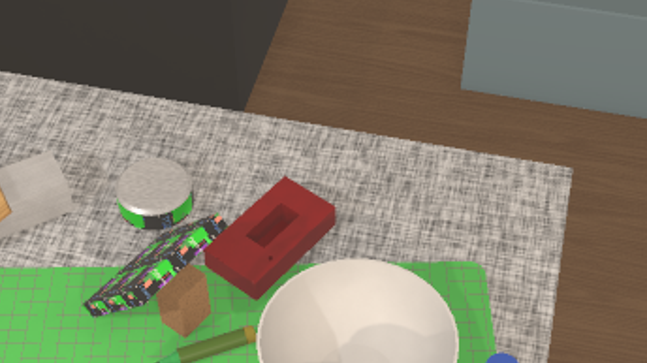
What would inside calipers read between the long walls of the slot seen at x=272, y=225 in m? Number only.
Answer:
0.027
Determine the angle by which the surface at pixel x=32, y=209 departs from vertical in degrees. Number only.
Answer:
0
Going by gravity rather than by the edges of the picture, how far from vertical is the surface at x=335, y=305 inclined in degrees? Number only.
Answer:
38
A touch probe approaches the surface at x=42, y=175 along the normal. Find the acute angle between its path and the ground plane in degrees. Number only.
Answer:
90
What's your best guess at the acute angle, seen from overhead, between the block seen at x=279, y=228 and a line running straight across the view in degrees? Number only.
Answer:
51
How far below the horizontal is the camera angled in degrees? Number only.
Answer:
48
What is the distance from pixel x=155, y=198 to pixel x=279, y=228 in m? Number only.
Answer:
0.140
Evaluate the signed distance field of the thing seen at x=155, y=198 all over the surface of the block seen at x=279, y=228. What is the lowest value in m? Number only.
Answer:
0.062
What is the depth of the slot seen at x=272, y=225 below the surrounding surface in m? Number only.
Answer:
0.029
